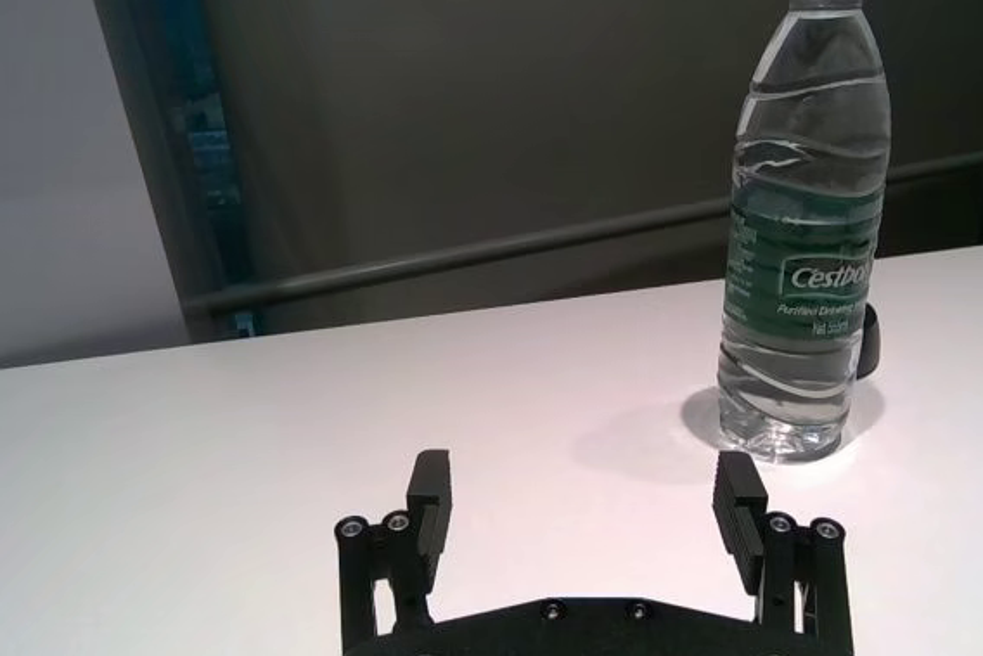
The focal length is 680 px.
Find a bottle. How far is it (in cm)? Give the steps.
Pixel: (814, 122)
Edges: (733, 187), (881, 207)
Span in the image = √((881 − 733)² + (207 − 187)²) = 149 px
Real span ≈ 6.0 cm
Distance from the camera = focal length × real span / span in the image = 680 × 6.0 / 149 = 27.4 cm
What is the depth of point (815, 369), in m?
0.296
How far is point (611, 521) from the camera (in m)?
0.293
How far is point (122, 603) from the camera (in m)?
0.265
